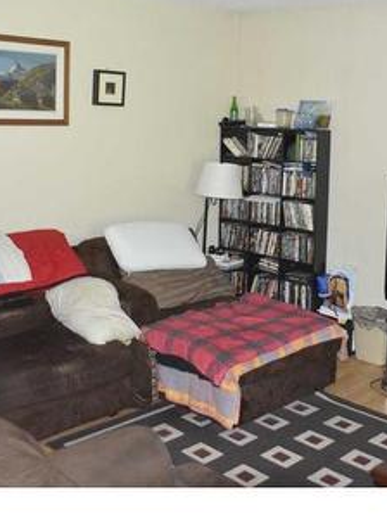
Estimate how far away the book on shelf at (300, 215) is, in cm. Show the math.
Opposite edges: (283, 215), (313, 215)
True size ≈ 21.0 cm
Size in the image = 313 - 283 = 30 px
Focal length ≈ 730 px
Distance from the camera = focal length × true size / size in the image = 730 × 21.0 / 30 = 511.0 cm
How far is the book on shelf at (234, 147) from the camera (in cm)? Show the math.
Opposite edges: (226, 137), (242, 157)
True size ≈ 19.1 cm
Size in the image = √((242 - 226)² + (157 - 137)²) = 26 px
Distance from the camera = focal length × true size / size in the image = 730 × 19.1 / 26 = 536.3 cm
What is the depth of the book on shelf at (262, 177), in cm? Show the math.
Opposite edges: (243, 179), (282, 179)
True size ≈ 27.9 cm
Size in the image = 282 - 243 = 39 px
Distance from the camera = focal length × true size / size in the image = 730 × 27.9 / 39 = 522.2 cm
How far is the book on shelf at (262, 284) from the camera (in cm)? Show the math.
Opposite edges: (250, 287), (279, 287)
True size ≈ 20.8 cm
Size in the image = 279 - 250 = 29 px
Distance from the camera = focal length × true size / size in the image = 730 × 20.8 / 29 = 523.6 cm
